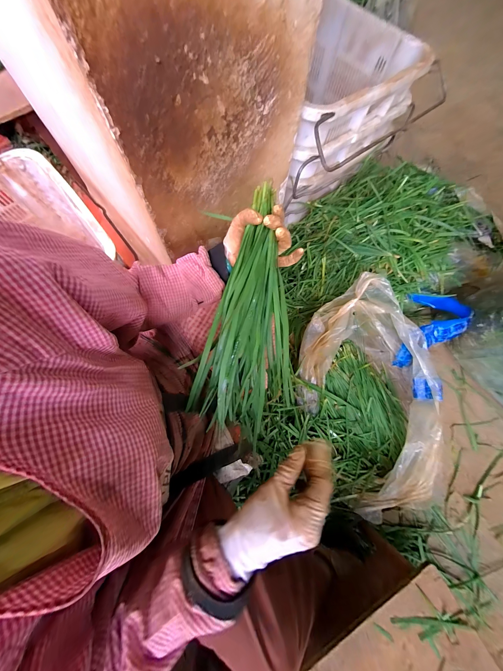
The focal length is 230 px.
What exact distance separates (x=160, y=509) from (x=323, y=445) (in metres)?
0.185

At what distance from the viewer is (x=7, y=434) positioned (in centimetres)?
15.9

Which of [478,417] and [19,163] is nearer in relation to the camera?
[19,163]

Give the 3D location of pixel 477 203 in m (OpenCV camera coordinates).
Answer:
(0.746, -0.436, 0.742)

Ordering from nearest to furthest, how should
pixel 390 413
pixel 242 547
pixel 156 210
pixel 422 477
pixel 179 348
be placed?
pixel 242 547 → pixel 156 210 → pixel 179 348 → pixel 422 477 → pixel 390 413

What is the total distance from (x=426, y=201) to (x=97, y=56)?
85.2 centimetres

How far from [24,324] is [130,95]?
28.3cm

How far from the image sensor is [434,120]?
114.3cm

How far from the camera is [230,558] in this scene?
0.212 m

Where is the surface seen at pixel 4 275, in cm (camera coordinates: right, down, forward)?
(-16.4, -4.0, 15.5)

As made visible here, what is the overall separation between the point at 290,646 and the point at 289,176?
919 mm

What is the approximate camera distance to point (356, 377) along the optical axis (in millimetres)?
722

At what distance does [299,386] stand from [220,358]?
0.433 meters

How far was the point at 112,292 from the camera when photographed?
9.90 inches

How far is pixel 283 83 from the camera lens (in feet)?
1.258

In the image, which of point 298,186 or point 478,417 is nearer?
point 298,186

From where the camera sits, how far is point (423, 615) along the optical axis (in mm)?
405

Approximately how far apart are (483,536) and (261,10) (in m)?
1.217

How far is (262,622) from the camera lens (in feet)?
1.173

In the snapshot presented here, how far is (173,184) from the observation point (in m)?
0.375

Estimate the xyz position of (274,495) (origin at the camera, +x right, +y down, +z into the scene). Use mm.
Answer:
(24, 161, 232)

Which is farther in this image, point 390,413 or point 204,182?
point 390,413

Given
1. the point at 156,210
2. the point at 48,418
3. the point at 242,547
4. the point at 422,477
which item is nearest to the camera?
the point at 48,418
